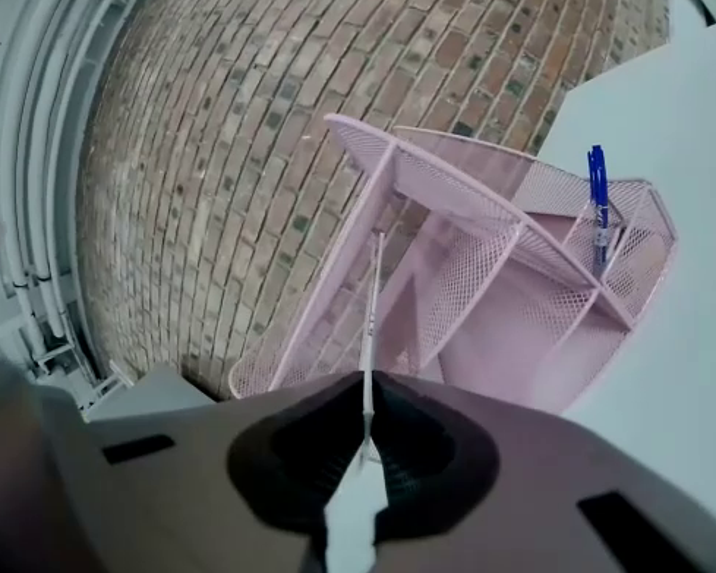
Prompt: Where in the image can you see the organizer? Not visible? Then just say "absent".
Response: <488, 261>

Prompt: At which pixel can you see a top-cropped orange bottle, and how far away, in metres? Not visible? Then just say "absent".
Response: absent

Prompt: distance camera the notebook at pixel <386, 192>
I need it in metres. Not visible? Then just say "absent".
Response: absent

